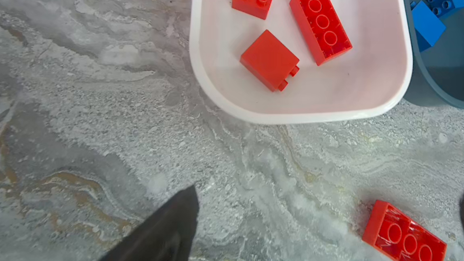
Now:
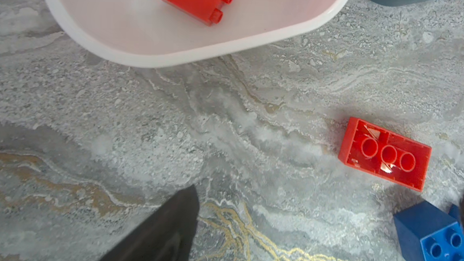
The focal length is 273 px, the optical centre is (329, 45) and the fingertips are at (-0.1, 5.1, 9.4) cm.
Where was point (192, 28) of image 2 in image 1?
[258, 90]
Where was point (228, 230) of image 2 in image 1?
out of view
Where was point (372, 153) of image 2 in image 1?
[396, 240]
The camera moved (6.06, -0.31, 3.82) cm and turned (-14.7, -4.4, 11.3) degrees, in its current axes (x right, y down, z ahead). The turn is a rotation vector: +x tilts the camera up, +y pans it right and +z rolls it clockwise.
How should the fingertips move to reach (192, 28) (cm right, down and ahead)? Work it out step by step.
Same point in image 1: (258, 90)
Lens distortion: small
Without the rotation = (258, 90) rotated by (14.7, 4.4, -11.3) degrees = (284, 30)
Disparity in x = 284 - 192 = 92 px
Pixels from centre = 284 - 329 = -45 px
Depth = (focal length × move right - pixels from centre × move ahead) / disparity = (273 × 6.06 - (-45) × 3.82) / 92 = (1654.38 - (-171.9)) / 92 = 1826.28 / 92 = 19.9 cm
Right of the camera = (x - centre x) × depth / focal length = (192 - 329) × 19.9 / 273 = -10.0 cm
Down from the camera = (y - centre y) × depth / focal length = (28 - 45) × 19.9 / 273 = -1.2 cm
From the fingertips = (right, down, depth) - fingertips = (-10.0, -1.2, 19.9) - (-0.1, 5.1, 9.4) = (-9.9, -6.3, 10.5) cm
Between the fingers? no
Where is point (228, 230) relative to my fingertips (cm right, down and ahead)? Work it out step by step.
Same point in image 1: out of view, so can't triangulate
Depth ≈ 18.9 cm
Right of the camera ≈ -7.0 cm
Down from the camera ≈ 12.0 cm
From the fingertips = (right, down, depth) - fingertips = (-7.0, 12.0, 18.9) - (-0.1, 5.1, 9.4) = (-6.9, 6.9, 9.5) cm
Between the fingers? no
